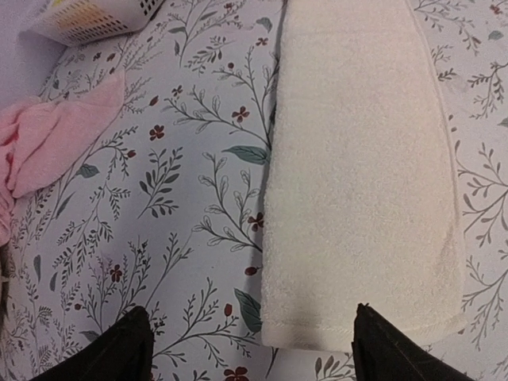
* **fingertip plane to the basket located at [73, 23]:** 10.6in.
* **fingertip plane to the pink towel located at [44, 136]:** 7.4in.
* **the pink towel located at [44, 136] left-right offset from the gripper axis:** 9.6in to the left.
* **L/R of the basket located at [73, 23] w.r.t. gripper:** Left.
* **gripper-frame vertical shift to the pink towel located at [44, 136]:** 1.3in up.
